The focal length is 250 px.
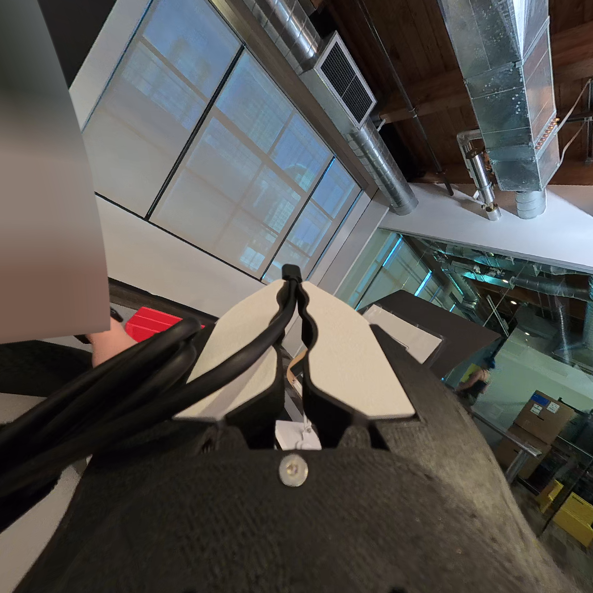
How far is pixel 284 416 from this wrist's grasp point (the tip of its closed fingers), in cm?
69.4

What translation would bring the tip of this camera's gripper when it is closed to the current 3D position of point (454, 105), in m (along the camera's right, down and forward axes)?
(1.430, -1.726, 2.109)

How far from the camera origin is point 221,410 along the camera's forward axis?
0.07 m

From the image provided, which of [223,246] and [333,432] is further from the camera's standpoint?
[223,246]

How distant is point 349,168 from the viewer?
3571 mm

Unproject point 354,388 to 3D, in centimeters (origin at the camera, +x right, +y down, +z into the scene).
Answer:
(1.7, 2.6, 7.1)

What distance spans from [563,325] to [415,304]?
5566 millimetres

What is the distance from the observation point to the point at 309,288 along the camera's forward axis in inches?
4.66

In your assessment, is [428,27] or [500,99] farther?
[428,27]

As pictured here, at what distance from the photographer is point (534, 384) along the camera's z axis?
4.83 meters

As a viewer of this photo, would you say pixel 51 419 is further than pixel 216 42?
No

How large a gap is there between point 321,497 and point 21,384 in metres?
0.55

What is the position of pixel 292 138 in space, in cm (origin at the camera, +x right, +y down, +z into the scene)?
(-5.2, -197.3, 311.3)

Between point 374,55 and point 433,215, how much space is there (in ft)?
6.11

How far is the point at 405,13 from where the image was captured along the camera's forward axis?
2.09 m

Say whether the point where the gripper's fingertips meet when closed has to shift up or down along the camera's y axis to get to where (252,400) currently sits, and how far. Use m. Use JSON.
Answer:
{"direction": "down", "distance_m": 0.035}

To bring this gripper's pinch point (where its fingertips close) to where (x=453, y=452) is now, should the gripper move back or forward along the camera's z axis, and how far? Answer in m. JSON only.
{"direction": "back", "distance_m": 0.088}

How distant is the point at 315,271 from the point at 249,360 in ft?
12.76

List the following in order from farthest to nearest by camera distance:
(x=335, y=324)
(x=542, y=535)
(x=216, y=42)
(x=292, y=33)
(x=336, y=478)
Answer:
1. (x=542, y=535)
2. (x=216, y=42)
3. (x=292, y=33)
4. (x=335, y=324)
5. (x=336, y=478)

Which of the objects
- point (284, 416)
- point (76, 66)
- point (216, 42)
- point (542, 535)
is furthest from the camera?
point (542, 535)

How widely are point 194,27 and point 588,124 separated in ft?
11.58

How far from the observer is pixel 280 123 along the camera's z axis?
2.98 metres

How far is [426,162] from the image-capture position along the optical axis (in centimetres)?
356.7

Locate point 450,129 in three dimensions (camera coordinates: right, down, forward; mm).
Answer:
(1783, -1926, 2876)

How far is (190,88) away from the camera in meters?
2.44

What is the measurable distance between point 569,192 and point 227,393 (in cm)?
356.0

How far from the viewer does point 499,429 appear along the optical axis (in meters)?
4.40
